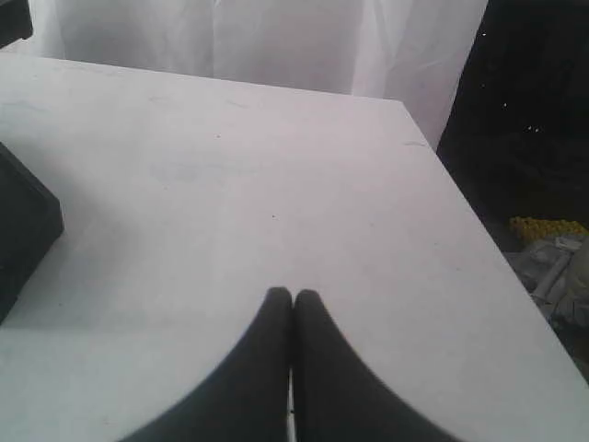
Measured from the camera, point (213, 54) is six hundred ninety-nine millimetres away.
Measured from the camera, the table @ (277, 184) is four hundred fifty-two millimetres away.
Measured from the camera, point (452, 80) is seven hundred twenty-four millimetres away.
